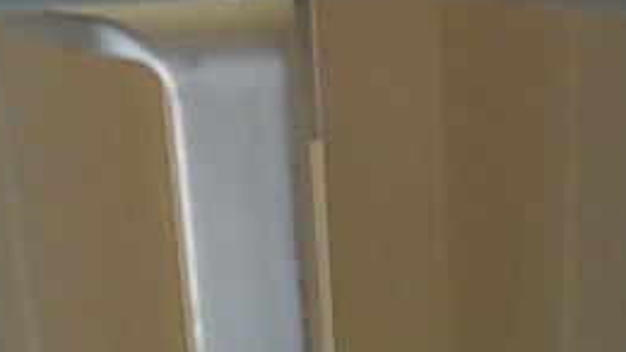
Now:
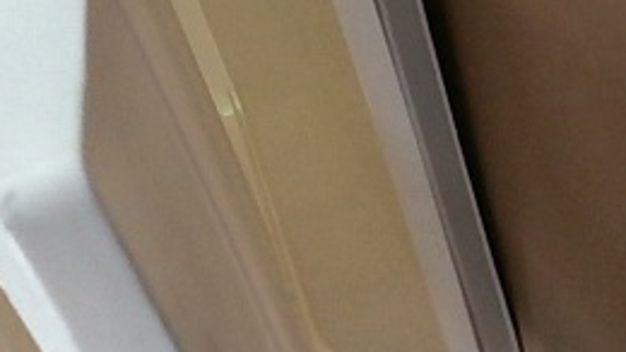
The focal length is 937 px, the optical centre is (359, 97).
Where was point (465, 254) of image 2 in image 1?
out of view
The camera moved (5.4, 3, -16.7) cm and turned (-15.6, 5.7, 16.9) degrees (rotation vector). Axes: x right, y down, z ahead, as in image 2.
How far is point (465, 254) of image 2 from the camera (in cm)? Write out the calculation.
Same point in image 1: out of view, so can't triangulate
Depth by eye ≈ 33.9 cm
